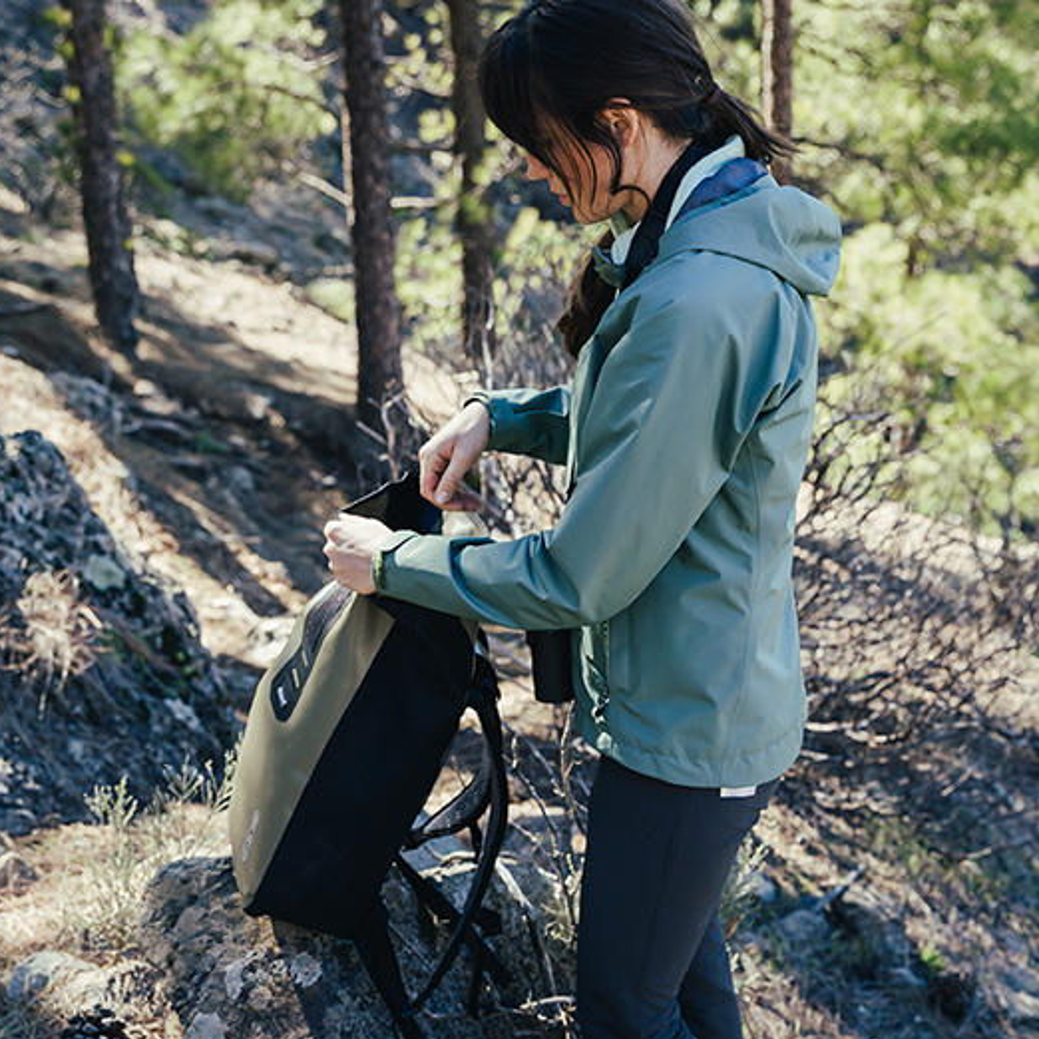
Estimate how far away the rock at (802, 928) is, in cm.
405.9
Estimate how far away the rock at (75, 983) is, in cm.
239.3
